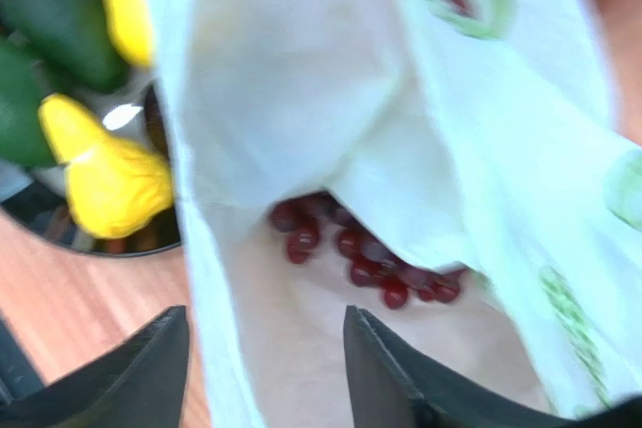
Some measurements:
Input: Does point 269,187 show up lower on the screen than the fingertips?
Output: No
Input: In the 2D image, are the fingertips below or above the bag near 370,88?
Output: Below
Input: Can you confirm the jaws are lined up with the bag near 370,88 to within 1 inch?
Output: No
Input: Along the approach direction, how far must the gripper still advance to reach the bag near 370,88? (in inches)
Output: 5.9
